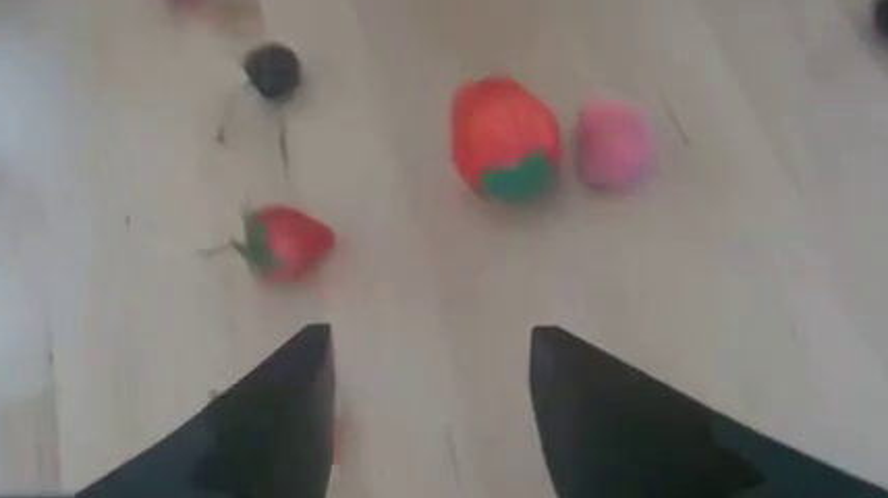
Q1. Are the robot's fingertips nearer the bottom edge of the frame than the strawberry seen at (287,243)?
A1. Yes.

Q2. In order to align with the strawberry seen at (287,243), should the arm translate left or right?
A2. Left.

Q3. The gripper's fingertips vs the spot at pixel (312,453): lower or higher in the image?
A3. Higher.

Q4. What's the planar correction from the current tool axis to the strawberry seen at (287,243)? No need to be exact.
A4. Left: 4 cm, down: 4 cm.

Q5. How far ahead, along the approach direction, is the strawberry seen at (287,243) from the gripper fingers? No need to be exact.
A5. Around 16 cm.

